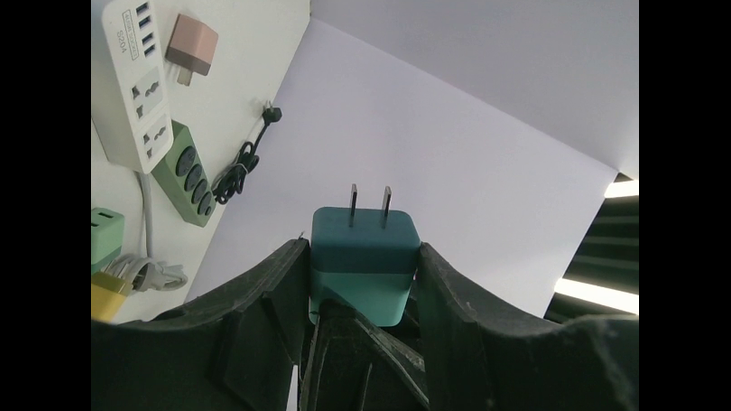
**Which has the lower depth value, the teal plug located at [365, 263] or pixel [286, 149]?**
the teal plug located at [365, 263]

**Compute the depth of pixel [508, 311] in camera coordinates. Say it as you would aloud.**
seventy-five millimetres

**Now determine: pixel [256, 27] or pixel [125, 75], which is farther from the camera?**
pixel [256, 27]

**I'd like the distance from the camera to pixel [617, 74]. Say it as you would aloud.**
six hundred thirty-eight millimetres

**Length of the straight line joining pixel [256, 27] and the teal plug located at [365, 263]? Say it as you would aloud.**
five hundred ten millimetres

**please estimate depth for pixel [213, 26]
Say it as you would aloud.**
three hundred ninety-four millimetres

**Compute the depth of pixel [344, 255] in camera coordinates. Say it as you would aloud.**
one hundred twenty-five millimetres

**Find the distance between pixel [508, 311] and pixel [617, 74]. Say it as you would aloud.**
seven hundred sixty-two millimetres

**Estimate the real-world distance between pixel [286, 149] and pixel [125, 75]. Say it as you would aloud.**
five hundred eighty-eight millimetres

